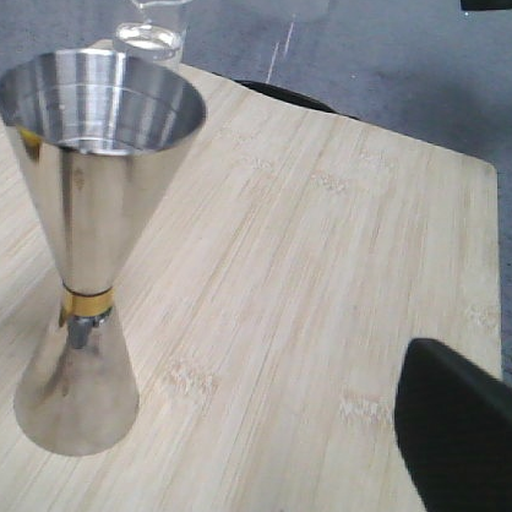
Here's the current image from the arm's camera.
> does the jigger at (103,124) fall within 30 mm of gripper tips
No.
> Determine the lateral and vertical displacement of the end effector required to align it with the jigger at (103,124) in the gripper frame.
Left 17 mm, up 36 mm.
